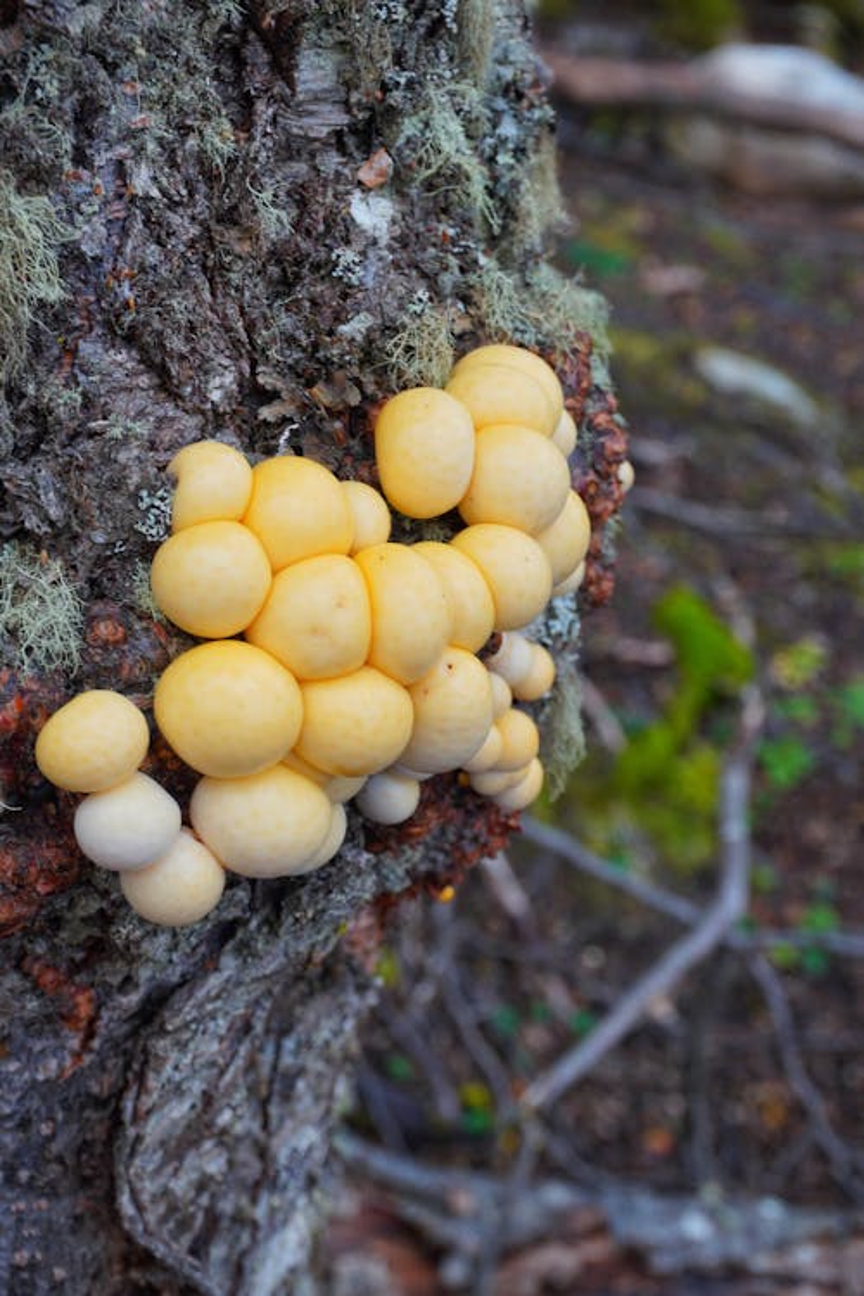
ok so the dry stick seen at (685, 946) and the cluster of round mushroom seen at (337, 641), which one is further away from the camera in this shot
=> My answer is the dry stick.
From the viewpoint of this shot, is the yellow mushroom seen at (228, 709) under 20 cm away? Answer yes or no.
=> No.
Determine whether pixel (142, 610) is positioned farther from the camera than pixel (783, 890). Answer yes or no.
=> No.
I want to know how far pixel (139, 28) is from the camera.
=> The depth is 47.0 cm.
